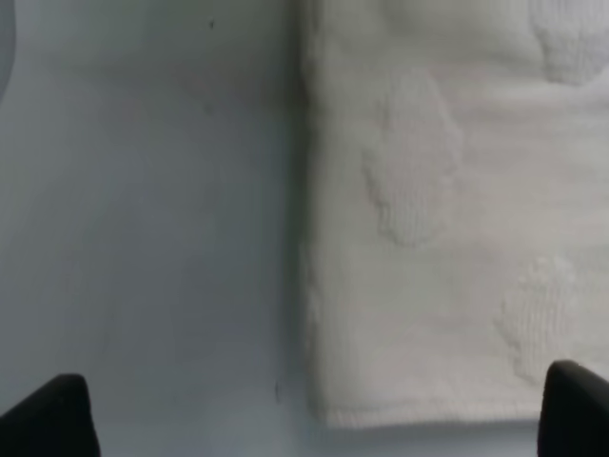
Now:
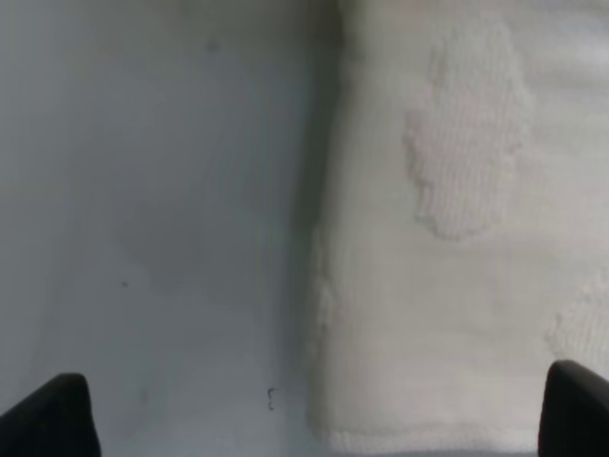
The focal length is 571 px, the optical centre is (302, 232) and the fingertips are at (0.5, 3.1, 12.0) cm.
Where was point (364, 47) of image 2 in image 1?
[325, 103]
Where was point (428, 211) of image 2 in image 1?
[388, 225]
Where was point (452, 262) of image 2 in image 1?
[410, 264]
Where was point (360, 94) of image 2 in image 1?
[325, 139]
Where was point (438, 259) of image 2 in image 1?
[399, 263]
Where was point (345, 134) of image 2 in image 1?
[318, 171]
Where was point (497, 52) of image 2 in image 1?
[427, 99]
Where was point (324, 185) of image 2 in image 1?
[305, 211]
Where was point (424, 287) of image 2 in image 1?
[391, 286]
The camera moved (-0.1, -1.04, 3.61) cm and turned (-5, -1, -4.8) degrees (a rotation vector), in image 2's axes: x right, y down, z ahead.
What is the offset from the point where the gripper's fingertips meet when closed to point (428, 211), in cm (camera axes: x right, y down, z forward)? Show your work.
Match in image 1: (388, 225)
Lens distortion: small
With the camera's turn undone = (388, 225) rotated by (5, 1, 4.8) degrees = (401, 183)
Disparity in y = 183 - 211 = -28 px
Pixels from centre = 183 - 232 = -49 px
Depth = (focal length * move down - pixels from centre * move ahead) / disparity = (571 * (-1.04) - (-49) * 3.61) / (-28) = (-593.84 - (-176.89)) / (-28) = -416.95 / (-28) = 14.9 cm
Right of the camera = (x - centre x) * depth / focal length = (428 - 302) * 14.9 / 571 = 3.3 cm
Down from the camera = (y - centre y) * depth / focal length = (211 - 232) * 14.9 / 571 = -0.5 cm
From the fingertips = (right, down, depth) - fingertips = (3.3, -0.5, 14.9) - (0.5, 3.1, 12.0) = (2.8, -3.6, 2.9) cm
Would closing now pinch that exact spot? no
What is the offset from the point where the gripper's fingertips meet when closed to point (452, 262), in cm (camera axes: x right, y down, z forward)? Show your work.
Match in image 1: (410, 264)
Lens distortion: small
With the camera's turn undone = (410, 264) rotated by (5, 1, 4.8) degrees = (419, 224)
Disparity in y = 224 - 262 = -38 px
Pixels from centre = 224 - 232 = -8 px
Depth = (focal length * move down - pixels from centre * move ahead) / disparity = (571 * (-1.04) - (-8) * 3.61) / (-38) = (-593.84 - (-28.88)) / (-38) = -564.96 / (-38) = 14.9 cm
Right of the camera = (x - centre x) * depth / focal length = (452 - 302) * 14.9 / 571 = 3.9 cm
Down from the camera = (y - centre y) * depth / focal length = (262 - 232) * 14.9 / 571 = 0.8 cm
From the fingertips = (right, down, depth) - fingertips = (3.9, 0.8, 14.9) - (0.5, 3.1, 12.0) = (3.4, -2.3, 2.9) cm
Would closing now pinch that exact spot? no
